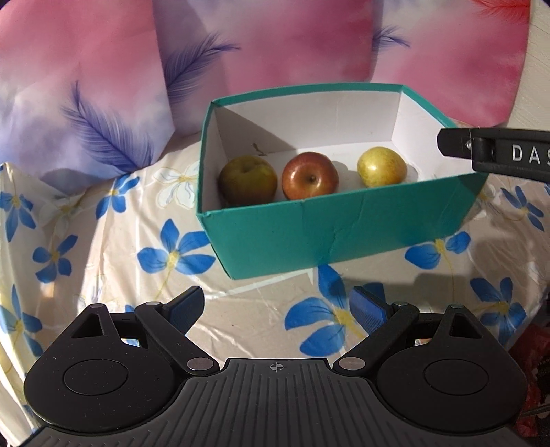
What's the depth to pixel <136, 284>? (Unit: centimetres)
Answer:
26.9 centimetres
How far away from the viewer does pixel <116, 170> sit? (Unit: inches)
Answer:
15.0 inches
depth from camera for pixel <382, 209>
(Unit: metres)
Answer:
0.201 metres
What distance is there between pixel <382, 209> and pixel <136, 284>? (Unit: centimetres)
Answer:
27.5 centimetres
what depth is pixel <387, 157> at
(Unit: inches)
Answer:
11.1 inches
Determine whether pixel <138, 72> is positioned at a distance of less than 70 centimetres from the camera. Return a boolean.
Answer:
true
